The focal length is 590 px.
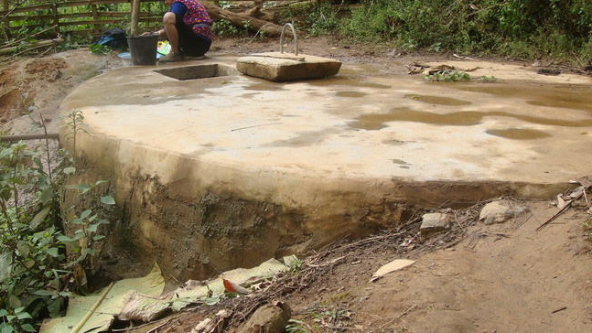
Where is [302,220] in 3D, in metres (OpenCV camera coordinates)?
(0.03, 0.26, 2.79)

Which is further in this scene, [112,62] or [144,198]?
[112,62]

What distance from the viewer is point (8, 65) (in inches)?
299

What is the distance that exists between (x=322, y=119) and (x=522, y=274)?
1915 millimetres

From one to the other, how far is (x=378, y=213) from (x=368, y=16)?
21.7ft

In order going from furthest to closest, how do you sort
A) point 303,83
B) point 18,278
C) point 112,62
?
1. point 112,62
2. point 303,83
3. point 18,278

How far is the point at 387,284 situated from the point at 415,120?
178cm

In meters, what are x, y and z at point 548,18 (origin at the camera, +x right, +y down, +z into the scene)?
(3.11, -1.82, 7.40)

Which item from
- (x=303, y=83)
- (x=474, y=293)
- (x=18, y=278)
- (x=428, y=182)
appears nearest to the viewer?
(x=474, y=293)

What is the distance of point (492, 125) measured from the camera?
369 centimetres

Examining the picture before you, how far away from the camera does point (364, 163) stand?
9.45ft

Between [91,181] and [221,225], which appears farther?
[91,181]

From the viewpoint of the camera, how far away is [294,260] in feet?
8.96

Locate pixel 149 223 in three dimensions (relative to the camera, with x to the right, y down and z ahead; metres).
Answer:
(-0.84, 0.33, 3.37)

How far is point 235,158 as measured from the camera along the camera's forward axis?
3.01m

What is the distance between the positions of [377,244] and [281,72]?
3.07m

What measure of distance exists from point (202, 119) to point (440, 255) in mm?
2066

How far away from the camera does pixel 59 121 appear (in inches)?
176

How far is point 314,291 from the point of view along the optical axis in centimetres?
245

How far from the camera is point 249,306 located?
232 centimetres

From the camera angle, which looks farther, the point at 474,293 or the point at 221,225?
the point at 221,225

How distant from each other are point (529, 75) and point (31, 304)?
195 inches

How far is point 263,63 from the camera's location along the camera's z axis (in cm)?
563
